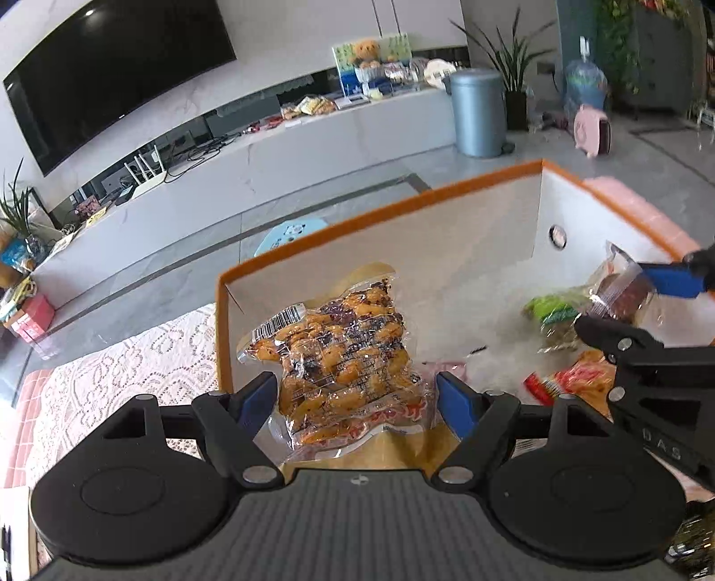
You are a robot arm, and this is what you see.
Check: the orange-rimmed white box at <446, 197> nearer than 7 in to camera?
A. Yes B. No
B
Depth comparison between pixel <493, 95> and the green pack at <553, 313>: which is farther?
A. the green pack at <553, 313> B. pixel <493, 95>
B
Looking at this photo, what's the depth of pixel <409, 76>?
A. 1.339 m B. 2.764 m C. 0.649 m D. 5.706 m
A
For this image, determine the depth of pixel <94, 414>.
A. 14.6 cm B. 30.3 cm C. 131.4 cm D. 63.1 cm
B
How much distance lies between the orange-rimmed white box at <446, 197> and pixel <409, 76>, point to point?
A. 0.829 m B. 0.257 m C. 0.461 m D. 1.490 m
D
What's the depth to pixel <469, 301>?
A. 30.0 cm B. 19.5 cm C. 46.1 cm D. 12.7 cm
A
